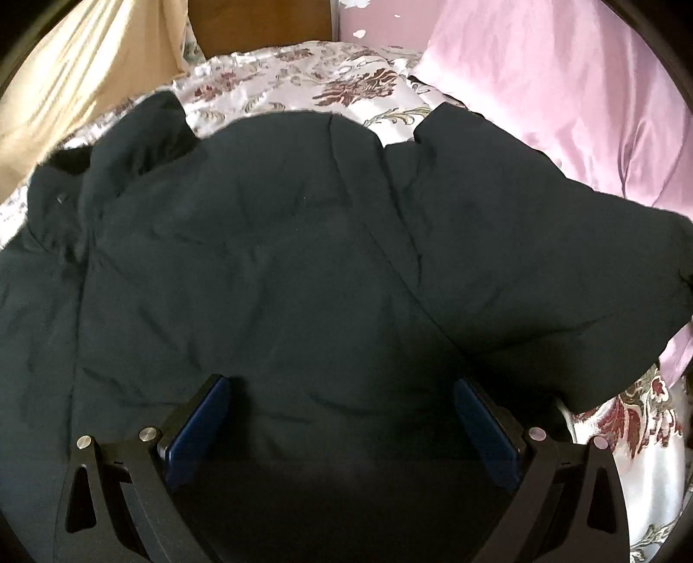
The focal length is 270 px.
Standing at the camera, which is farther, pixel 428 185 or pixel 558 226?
pixel 428 185

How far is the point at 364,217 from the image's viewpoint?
123mm

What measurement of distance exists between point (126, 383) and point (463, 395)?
14.6 centimetres

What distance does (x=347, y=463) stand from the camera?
8.9 cm

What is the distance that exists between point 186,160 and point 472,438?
9.72 inches

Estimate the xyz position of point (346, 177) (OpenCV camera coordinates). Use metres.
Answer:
(0.002, -0.067, 0.134)

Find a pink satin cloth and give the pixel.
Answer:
(563, 95)

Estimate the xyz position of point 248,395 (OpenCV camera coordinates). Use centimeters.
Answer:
(-3.9, 3.9, 10.1)

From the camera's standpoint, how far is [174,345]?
3.81 inches

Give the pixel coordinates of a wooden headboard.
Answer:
[259,21]

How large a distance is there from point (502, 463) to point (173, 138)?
287 mm

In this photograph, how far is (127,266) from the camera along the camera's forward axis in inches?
4.39

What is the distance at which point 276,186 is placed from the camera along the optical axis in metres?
0.131

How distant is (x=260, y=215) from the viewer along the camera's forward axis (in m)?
0.126

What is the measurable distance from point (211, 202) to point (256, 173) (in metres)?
0.031

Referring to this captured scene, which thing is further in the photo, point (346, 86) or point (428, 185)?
point (346, 86)

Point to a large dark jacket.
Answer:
[269, 269]

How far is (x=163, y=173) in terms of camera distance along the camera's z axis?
15.0cm

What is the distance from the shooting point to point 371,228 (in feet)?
0.396

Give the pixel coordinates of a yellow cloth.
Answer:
[78,78]

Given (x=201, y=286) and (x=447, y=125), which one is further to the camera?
(x=447, y=125)

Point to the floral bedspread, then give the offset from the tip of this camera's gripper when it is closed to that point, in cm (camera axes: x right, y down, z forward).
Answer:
(346,82), offset (0.6, -42.1, 22.3)
